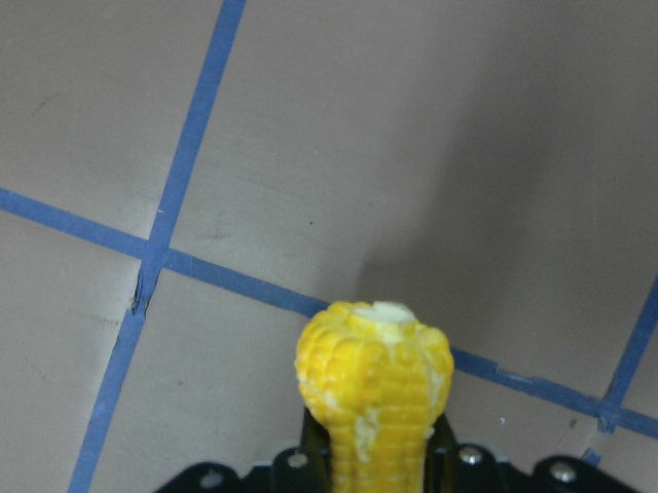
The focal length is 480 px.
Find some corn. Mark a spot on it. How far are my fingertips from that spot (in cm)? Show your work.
Where the fingertips would meet: pixel (368, 418), depth ≈ 16.0 cm
Corn: pixel (375, 369), depth ≈ 11.6 cm
Forward = object depth - fingertip depth = 11.6 - 16.0 = -4.4 cm
Right of the fingertips ≈ -0.2 cm
Down from the fingertips ≈ -2.8 cm
Straight-line distance = √(forward² + right² + down²) = √((-4.4)² + (-0.2)² + (-2.8)²) = 5.2 cm
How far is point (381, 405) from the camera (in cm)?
11.4
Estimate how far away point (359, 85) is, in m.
0.230
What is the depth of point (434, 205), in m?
0.237
